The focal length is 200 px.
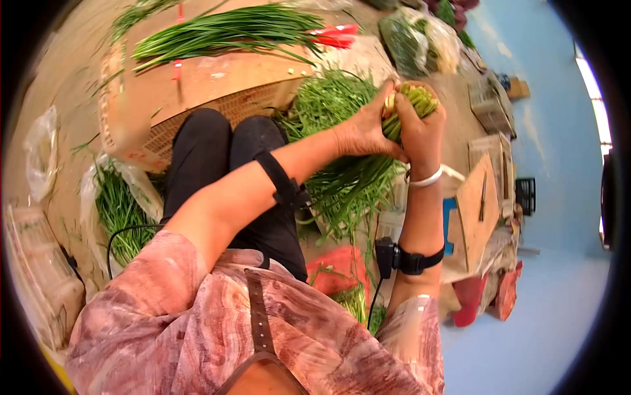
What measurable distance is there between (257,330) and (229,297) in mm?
44

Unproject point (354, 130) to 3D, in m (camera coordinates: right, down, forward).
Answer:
(0.061, -0.096, 0.264)

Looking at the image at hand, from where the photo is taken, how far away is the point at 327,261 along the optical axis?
0.88 meters

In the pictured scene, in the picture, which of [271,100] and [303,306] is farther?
[271,100]

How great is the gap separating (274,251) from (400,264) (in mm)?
234

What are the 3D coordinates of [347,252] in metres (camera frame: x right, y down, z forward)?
(0.179, 0.247, 0.919)

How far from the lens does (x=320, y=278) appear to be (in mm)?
868

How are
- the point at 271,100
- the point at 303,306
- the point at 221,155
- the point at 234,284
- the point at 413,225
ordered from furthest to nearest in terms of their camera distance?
1. the point at 271,100
2. the point at 221,155
3. the point at 413,225
4. the point at 303,306
5. the point at 234,284

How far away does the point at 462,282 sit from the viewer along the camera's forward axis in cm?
104.7

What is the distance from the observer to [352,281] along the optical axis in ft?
3.04

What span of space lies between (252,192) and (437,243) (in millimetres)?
272

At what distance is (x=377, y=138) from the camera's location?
0.26 m

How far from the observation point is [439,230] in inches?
10.01

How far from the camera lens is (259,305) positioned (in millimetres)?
188

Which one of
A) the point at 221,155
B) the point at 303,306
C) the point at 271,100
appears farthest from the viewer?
the point at 271,100

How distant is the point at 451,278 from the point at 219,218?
980mm

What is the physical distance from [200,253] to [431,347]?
281mm

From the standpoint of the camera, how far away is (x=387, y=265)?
12.00 inches

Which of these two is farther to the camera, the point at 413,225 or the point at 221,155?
the point at 221,155

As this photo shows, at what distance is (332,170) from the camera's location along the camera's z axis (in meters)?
0.44

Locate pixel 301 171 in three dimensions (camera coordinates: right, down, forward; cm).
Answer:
(-1.1, -3.7, 26.0)

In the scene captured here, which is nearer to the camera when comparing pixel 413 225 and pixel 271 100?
pixel 413 225

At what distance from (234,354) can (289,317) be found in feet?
0.30
